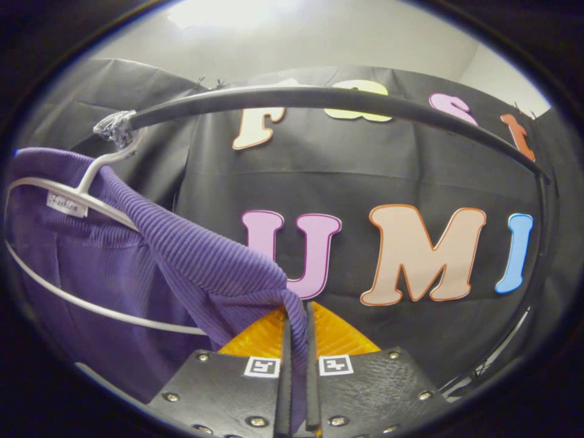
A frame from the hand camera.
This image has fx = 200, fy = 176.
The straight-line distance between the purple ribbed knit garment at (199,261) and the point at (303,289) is 45.9 cm.
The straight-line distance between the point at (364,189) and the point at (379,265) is 22.9 cm.
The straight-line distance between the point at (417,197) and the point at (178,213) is 80.4 cm.
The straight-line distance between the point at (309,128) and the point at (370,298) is 61.5 cm.
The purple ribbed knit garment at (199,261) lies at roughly 12.2 cm from the camera.
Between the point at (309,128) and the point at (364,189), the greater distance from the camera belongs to the point at (309,128).
